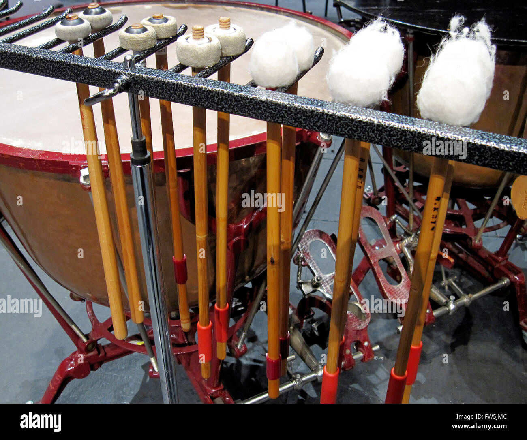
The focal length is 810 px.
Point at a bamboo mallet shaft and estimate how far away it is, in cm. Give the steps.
Pixel: (200, 213)
Endpoints: (195, 26), (205, 376)
Apparent span = √((205 − 195)² + (376 − 26)²) = 350 px
True span ≈ 35.3 cm
Distance from the camera = focal length × true span / apparent span = 810 × 35.3 / 350 = 81.7 cm
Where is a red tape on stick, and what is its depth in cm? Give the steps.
Pixel: (413, 364)
Endpoints: (409, 385), (421, 341)
Apparent span = √((421 − 409)² + (385 − 341)²) = 46 px
True span ≈ 4.6 cm
Distance from the camera = focal length × true span / apparent span = 810 × 4.6 / 46 = 81.0 cm
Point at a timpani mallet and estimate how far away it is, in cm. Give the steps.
Pixel: (365, 92)
Endpoints: (328, 401), (375, 21)
Apparent span = √((375 − 328)² + (401 − 21)²) = 383 px
True span ≈ 31.8 cm
Distance from the camera = focal length × true span / apparent span = 810 × 31.8 / 383 = 67.3 cm
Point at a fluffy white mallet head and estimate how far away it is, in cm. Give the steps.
Pixel: (459, 76)
Endpoints: (442, 122), (482, 20)
Apparent span = √((482 − 442)² + (122 − 20)²) = 110 px
True span ≈ 8.4 cm
Distance from the camera = focal length × true span / apparent span = 810 × 8.4 / 110 = 61.9 cm
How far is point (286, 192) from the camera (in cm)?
75.2
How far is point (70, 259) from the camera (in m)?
1.002
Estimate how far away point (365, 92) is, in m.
0.642
